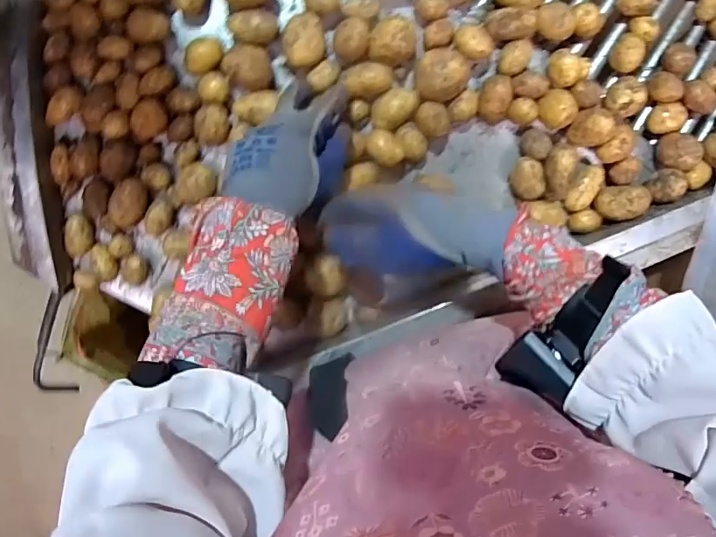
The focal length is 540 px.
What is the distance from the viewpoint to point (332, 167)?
438 millimetres

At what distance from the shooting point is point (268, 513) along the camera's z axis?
1.032 feet

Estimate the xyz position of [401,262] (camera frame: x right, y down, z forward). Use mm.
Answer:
(33, -5, 400)

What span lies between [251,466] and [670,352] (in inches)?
10.60

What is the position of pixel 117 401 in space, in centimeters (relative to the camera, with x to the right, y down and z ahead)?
(-14.7, 7.5, 29.3)

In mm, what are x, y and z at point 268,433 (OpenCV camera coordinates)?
(-58, 102, 325)

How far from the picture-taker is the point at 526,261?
35.2 cm

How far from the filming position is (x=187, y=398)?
0.994 feet

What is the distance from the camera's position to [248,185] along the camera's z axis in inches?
15.59

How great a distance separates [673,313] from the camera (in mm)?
306

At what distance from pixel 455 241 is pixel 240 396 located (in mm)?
183

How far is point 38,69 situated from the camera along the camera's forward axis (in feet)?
1.42

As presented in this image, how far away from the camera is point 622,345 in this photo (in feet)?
1.01

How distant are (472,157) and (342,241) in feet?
0.68

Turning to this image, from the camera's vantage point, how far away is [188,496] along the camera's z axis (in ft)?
0.83
